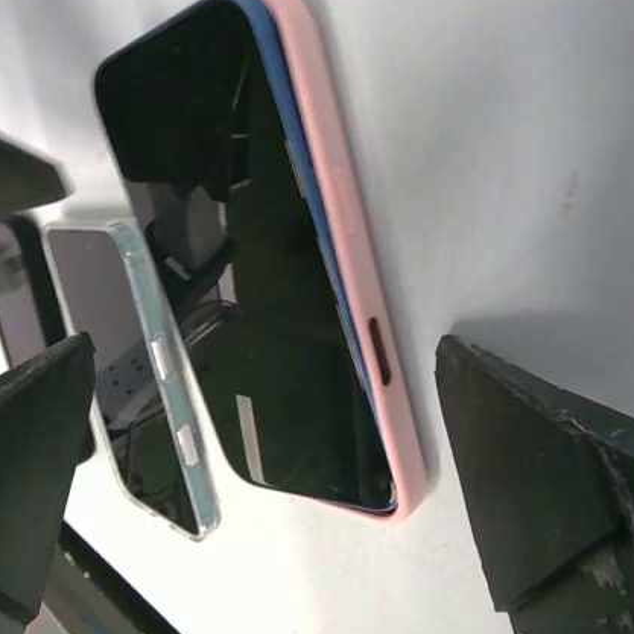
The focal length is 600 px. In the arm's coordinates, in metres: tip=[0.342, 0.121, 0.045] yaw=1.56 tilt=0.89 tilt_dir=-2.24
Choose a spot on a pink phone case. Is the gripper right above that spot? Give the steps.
Pink phone case: pixel (300, 34)
Spot straight below the gripper: (313, 320)
Error right in the image ≈ -0.011 m
Error up in the image ≈ 0.072 m
Image right, in the arm's axes = (cos(yaw), sin(yaw)) = (cos(1.56), sin(1.56)) = (0.011, 1.000)
Image up, in the arm's axes = (-sin(yaw), cos(yaw)) = (-1.000, 0.011)
Move = error right × image right + error up × image up = -0.011 × (0.011, 1.000) + 0.072 × (-1.000, 0.011) = (-0.072, -0.010) m
New position = tip + move = (0.342, 0.121) + (-0.072, -0.010) = (0.270, 0.111) m
Distance to move = √((-0.072)² + (-0.010)²) = 0.073 m
Lined up (within 0.02 m)? 0.073 ≥ 0.02, so no
